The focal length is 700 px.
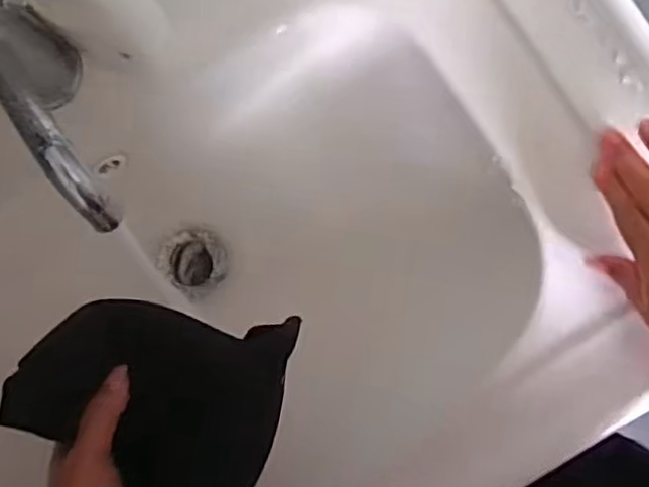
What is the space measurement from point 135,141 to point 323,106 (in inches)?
5.83

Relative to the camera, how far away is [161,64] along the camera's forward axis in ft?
1.650

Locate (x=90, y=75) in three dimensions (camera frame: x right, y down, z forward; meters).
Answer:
(-0.167, -0.119, 0.492)

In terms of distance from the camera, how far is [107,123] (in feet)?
1.675

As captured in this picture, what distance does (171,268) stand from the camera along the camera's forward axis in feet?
1.975

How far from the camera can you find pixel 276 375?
0.446 metres

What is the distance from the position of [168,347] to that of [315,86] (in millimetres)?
234

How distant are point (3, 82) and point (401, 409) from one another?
38.5cm

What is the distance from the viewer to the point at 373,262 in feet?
1.933

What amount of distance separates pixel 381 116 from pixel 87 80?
22.3 centimetres

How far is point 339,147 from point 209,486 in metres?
0.280

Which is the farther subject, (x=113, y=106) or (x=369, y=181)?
(x=369, y=181)

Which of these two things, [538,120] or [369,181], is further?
[369,181]

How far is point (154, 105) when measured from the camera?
0.520 metres

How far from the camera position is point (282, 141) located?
56.2cm

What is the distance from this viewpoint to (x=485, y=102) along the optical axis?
1.682 ft

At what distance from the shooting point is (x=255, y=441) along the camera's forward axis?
439mm

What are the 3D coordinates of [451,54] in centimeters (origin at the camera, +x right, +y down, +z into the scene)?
(9.0, -13.4, 51.2)

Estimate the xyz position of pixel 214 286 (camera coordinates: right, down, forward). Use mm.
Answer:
(-96, 37, 597)

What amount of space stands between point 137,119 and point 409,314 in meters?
0.267

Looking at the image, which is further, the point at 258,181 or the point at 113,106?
the point at 258,181
